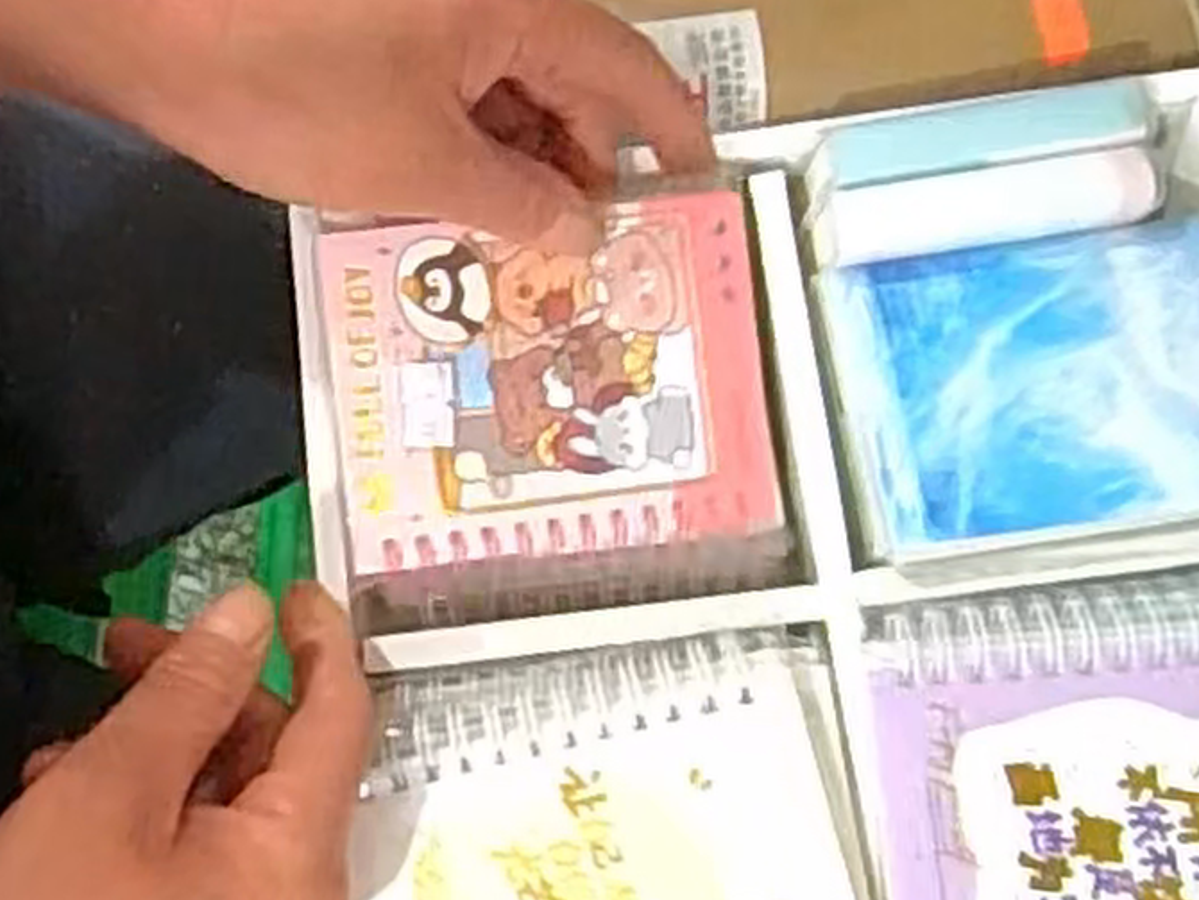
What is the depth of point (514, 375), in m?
0.35
